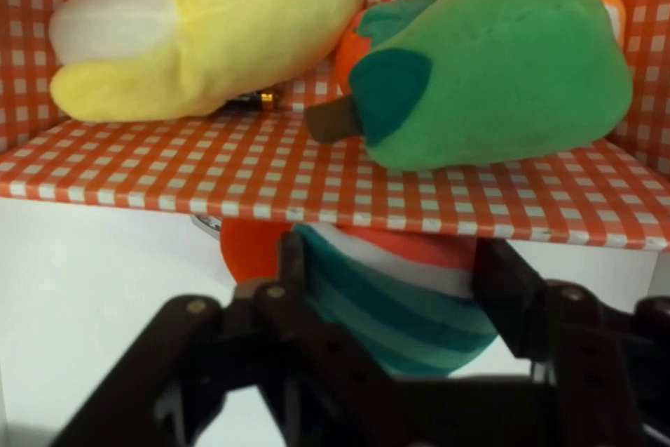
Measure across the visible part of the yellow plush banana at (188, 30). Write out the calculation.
True size ~ 11.5 cm
Edge pixels: (50, 34), (344, 26)
Size in pixels = sqrt((344 - 50)**2 + (34 - 26)**2) = 294 px
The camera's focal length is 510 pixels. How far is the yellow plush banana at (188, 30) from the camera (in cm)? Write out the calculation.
Distance from the camera = focal length * true size / size in pixels = 510 * 11.5 / 294 = 19.9 cm
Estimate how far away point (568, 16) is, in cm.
13.7
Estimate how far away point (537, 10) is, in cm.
13.9
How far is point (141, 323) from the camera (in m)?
0.31
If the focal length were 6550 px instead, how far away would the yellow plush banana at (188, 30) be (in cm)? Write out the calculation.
Distance from the camera = focal length * true size / size in pixels = 6550 * 11.5 / 294 = 256.2 cm
